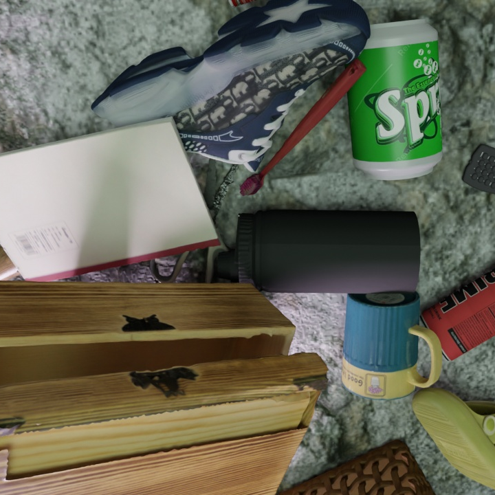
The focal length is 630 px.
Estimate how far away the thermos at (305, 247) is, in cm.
64.9
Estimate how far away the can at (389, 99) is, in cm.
60.2
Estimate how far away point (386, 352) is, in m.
0.637
